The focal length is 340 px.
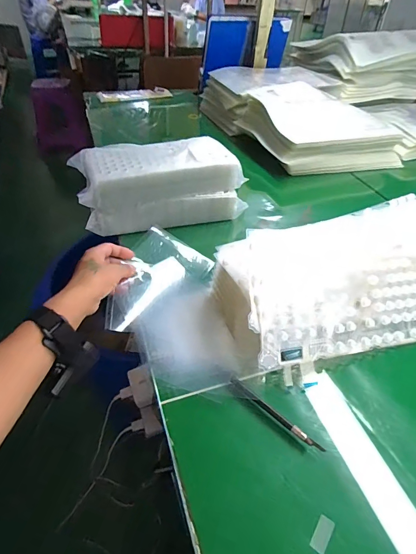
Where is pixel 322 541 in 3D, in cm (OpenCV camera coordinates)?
(10.4, 24.0, 31.0)

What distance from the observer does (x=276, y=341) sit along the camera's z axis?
1.347 ft

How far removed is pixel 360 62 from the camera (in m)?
1.012

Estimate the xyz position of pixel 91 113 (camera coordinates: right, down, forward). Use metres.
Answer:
(-0.400, -0.563, 1.174)

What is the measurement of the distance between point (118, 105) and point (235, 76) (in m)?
0.448

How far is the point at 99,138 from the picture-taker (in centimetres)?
119.8

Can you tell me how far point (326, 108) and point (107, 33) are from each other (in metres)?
1.715

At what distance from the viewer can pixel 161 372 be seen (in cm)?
42.3

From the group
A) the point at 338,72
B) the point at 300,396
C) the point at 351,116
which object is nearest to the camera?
the point at 300,396

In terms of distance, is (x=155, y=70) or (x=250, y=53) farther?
(x=155, y=70)

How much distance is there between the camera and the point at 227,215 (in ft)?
2.204

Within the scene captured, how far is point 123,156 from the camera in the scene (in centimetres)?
58.6

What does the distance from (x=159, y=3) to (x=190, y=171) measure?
5.504 ft

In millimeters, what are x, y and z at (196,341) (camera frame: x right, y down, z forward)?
(-16, 87, 458)

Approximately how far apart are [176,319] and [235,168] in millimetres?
311

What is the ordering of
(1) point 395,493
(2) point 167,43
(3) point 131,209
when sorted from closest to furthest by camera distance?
(3) point 131,209 → (1) point 395,493 → (2) point 167,43

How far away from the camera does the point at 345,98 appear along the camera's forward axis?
1083 millimetres

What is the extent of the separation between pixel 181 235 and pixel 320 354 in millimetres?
363

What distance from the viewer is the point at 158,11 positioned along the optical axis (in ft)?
5.799

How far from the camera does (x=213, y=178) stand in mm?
619

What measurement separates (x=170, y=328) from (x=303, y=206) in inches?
22.46

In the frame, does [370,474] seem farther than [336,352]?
Yes
